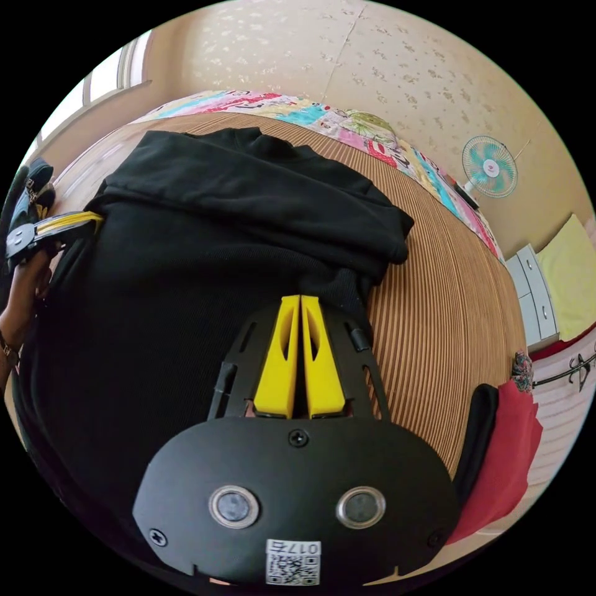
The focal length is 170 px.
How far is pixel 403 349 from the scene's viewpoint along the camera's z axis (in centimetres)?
19.8

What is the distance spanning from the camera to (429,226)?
0.333 meters

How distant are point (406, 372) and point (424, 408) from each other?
0.212ft

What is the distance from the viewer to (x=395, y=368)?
0.605ft

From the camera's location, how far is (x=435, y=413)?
175mm

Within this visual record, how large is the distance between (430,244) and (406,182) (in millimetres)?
304

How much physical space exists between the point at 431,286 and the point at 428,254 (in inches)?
3.26

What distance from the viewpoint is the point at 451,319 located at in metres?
0.243

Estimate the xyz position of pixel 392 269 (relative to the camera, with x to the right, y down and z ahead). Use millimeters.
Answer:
(147, -58, 238)

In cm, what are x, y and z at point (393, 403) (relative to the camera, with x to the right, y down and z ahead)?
(11.6, 11.5, 17.0)

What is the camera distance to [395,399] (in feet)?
0.565

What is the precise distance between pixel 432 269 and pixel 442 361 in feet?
0.564

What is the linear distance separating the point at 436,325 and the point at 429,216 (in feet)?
1.104

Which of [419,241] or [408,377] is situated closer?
[408,377]

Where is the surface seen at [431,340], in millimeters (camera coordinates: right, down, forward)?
(205, 51, 213)

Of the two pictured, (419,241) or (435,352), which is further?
(419,241)

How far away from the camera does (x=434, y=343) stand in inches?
8.39

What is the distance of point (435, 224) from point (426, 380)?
41.8cm

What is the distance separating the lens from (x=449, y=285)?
0.901 ft

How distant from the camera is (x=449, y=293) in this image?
0.266 meters
